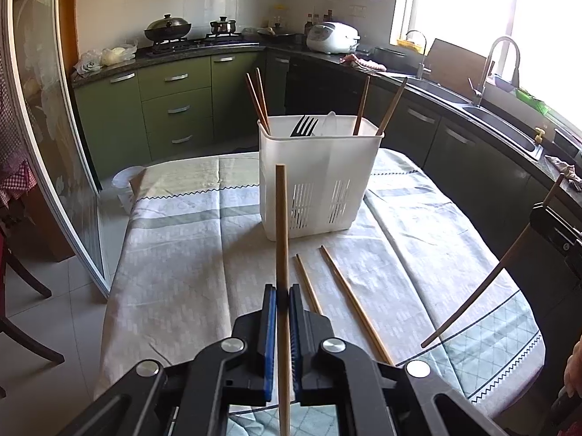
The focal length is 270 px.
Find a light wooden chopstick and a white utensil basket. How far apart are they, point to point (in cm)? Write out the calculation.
Light wooden chopstick: pixel (396, 99), depth ≈ 26.3 cm
White utensil basket: pixel (327, 166), depth ≈ 30.5 cm
Difference in the image plane ≈ 10.8 cm
Depth difference = 30.5 - 26.3 = 4.2 cm
Distance = √(difference in the image plane² + depth difference²) = √(10.8² + 4.2²) = 11.6 cm
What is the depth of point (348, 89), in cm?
117.0
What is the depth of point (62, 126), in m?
0.907
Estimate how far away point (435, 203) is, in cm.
47.6
